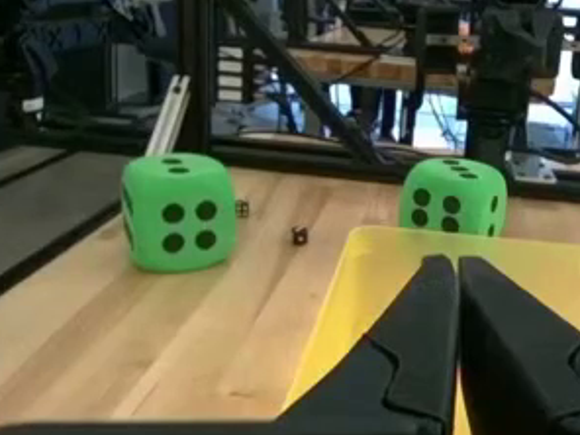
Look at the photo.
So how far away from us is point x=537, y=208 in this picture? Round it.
Point x=537, y=208 lies at roughly 70 centimeters from the camera.
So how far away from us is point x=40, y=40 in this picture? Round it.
Point x=40, y=40 lies at roughly 86 centimeters from the camera.
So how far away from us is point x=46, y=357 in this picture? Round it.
Point x=46, y=357 lies at roughly 44 centimeters from the camera.
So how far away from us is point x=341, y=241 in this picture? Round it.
Point x=341, y=241 lies at roughly 61 centimeters from the camera.
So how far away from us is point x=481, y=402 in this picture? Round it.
Point x=481, y=402 lies at roughly 8 centimeters from the camera.
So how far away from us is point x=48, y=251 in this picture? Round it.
Point x=48, y=251 lies at roughly 59 centimeters from the camera.
